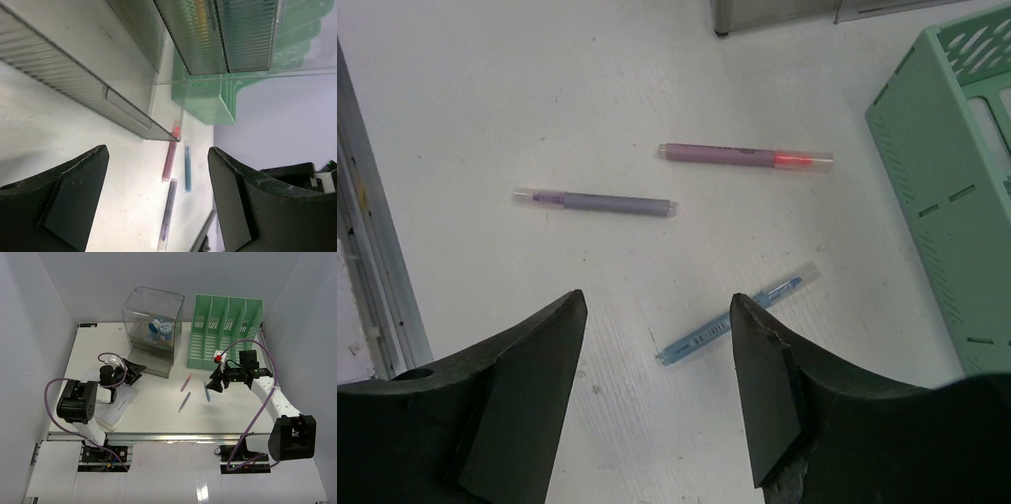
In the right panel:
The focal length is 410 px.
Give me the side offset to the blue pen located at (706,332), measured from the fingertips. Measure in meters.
Around 0.027 meters right.
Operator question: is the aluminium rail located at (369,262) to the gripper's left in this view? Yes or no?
Yes.
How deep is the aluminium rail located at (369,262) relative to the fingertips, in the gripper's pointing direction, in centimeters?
11.8 centimeters ahead.
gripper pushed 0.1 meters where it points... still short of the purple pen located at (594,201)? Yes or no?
Yes.
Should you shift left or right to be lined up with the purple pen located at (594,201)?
From what I can see, left.
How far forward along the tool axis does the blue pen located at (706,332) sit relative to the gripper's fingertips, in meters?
0.051 meters in the pointing direction.
